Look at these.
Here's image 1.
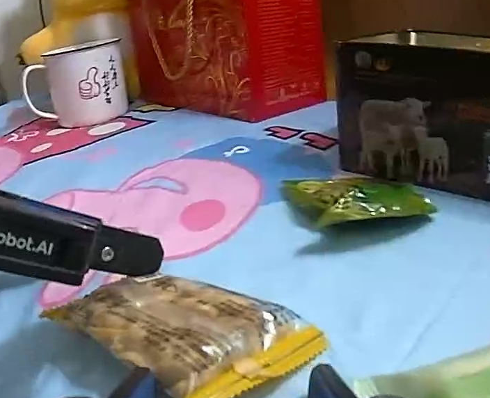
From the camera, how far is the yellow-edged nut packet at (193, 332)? 0.144m
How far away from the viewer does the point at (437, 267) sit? 0.222m
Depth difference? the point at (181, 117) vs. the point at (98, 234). 0.351m
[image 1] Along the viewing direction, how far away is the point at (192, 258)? 0.255m
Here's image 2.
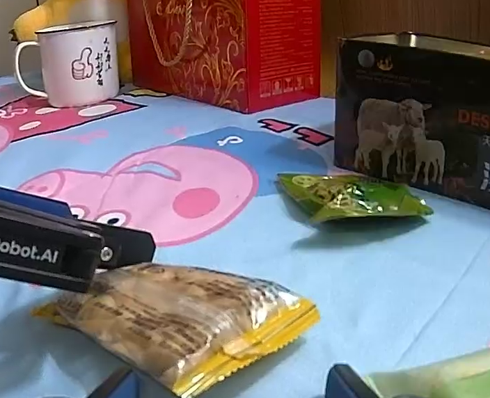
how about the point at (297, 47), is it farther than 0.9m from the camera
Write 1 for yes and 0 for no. 0
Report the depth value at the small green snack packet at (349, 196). 0.254m
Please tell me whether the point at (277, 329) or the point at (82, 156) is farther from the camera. the point at (82, 156)
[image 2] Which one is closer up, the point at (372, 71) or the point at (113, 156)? the point at (372, 71)
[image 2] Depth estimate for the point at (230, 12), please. 0.447m
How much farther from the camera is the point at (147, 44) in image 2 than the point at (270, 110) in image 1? 0.079m
